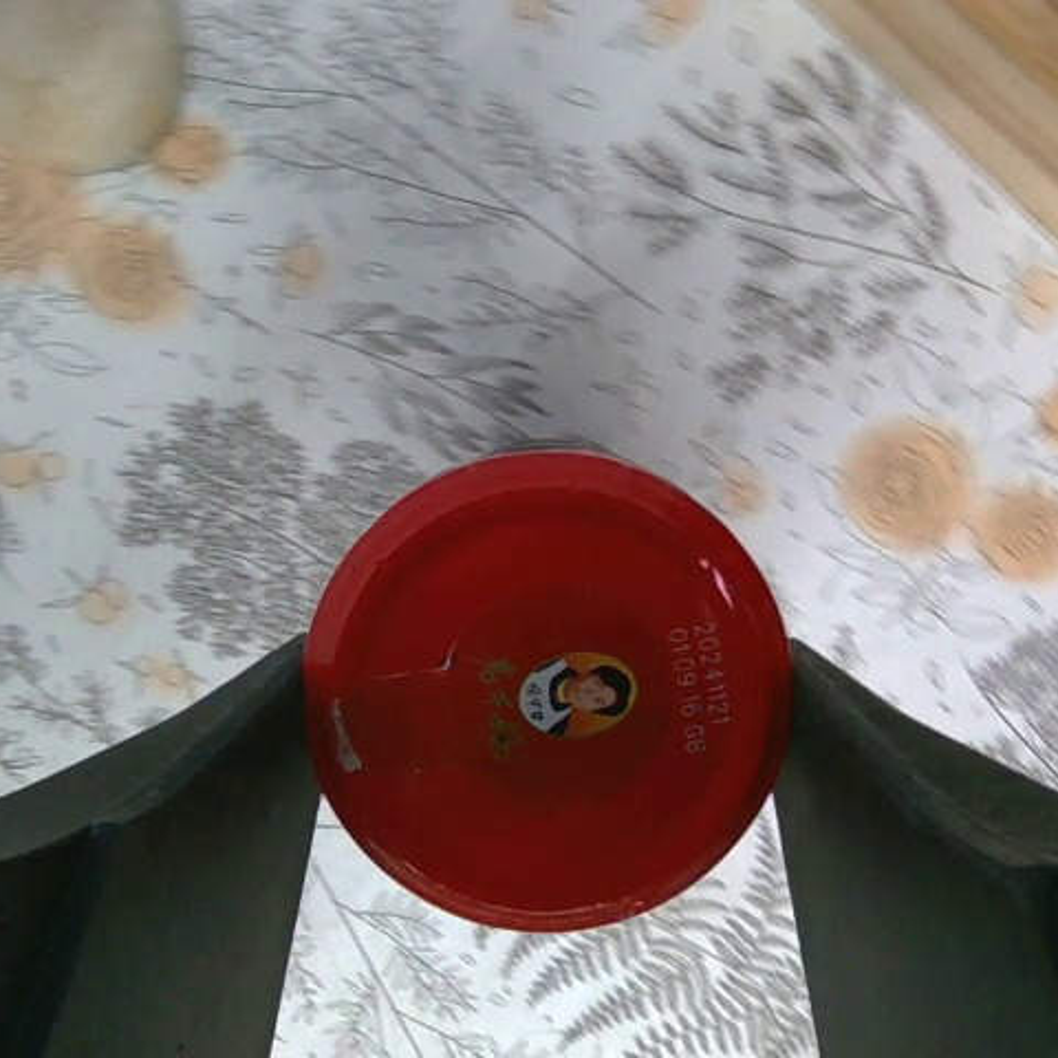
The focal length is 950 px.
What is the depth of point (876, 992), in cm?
9.7
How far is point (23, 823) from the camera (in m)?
0.077
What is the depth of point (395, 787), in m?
0.124
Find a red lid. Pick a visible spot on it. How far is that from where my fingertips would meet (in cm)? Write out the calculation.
Where the fingertips would meet: pixel (551, 663), depth ~ 14.9 cm
Red lid: pixel (547, 772), depth ~ 12.4 cm
Forward = object depth - fingertip depth = 12.4 - 14.9 = -2.5 cm
Right of the fingertips ~ 0.0 cm
Down from the fingertips ~ 1.1 cm
Straight-line distance = sqrt(forward**2 + right**2 + down**2) = sqrt((-2.5)**2 + 0.0**2 + 1.1**2) = 2.7 cm
